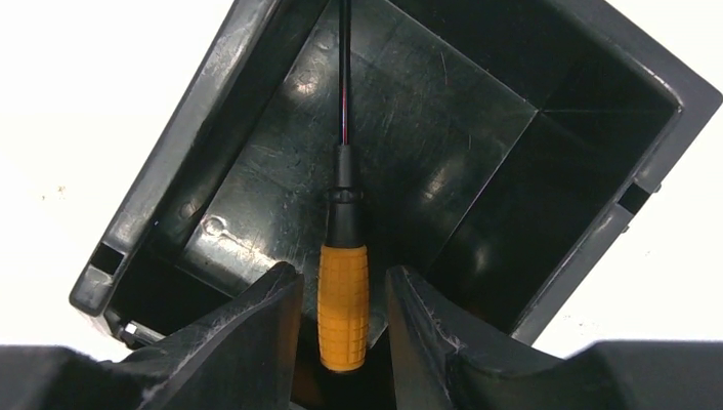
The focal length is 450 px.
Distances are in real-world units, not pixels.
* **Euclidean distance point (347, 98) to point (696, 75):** 11.5 centimeters
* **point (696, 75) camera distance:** 11.7 centimeters
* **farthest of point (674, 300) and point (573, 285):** Point (674, 300)
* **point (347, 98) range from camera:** 18.4 centimeters
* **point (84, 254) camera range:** 19.2 centimeters
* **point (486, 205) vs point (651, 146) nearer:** Point (651, 146)
